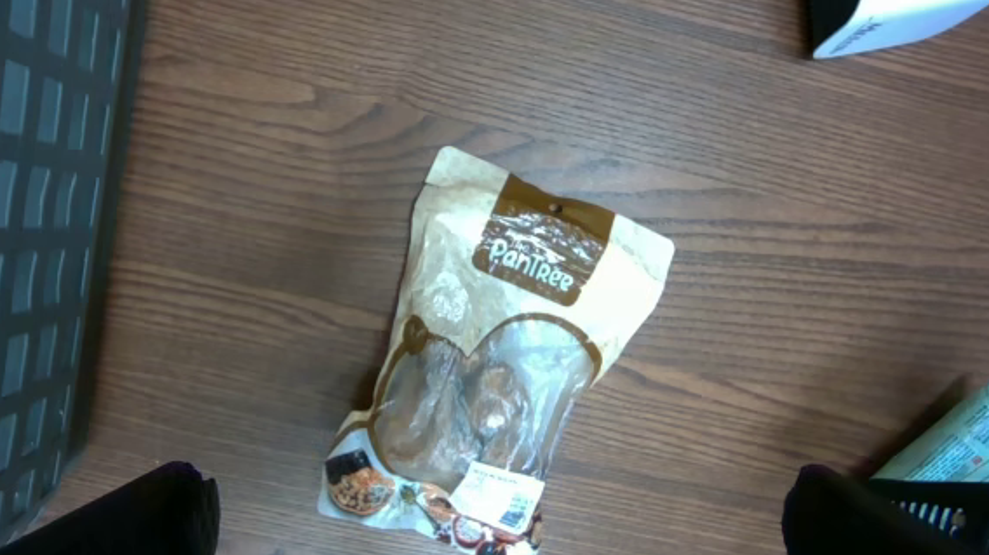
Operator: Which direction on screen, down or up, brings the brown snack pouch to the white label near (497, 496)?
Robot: down
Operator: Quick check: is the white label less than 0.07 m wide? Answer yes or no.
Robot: yes
